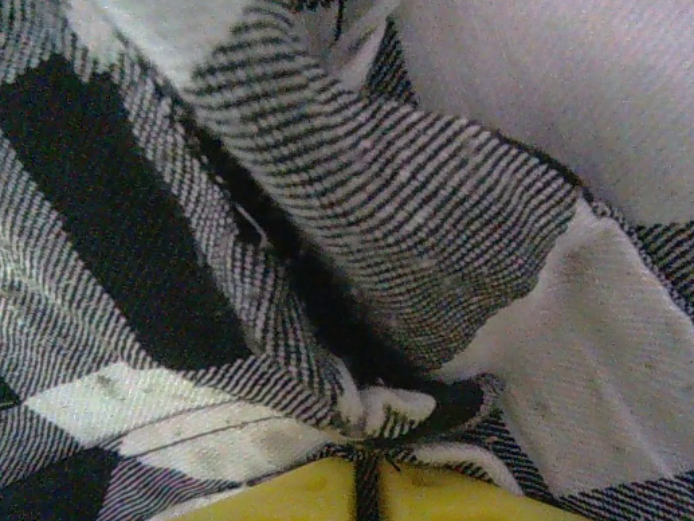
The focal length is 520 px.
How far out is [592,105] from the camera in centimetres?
6.2

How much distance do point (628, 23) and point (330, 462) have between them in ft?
0.245

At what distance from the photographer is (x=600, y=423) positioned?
0.072m

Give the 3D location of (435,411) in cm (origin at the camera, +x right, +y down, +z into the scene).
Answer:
(1.3, 2.2, 7.6)

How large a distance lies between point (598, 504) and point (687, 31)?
2.48 inches

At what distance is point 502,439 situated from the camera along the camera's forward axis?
0.267 ft

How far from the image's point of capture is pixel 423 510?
0.226 feet

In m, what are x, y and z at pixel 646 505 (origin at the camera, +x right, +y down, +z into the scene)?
(0.042, 0.035, 0.071)

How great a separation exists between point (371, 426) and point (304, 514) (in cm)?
1.5

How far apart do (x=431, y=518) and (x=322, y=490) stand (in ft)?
0.054

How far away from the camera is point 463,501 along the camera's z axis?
0.232ft

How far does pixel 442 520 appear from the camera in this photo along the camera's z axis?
0.222ft

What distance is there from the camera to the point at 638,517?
0.234ft

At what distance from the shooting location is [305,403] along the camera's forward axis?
0.074 m

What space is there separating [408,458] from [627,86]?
0.060m

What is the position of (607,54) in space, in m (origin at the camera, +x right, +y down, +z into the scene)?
(0.030, -0.024, 0.060)

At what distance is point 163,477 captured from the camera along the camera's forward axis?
0.298ft
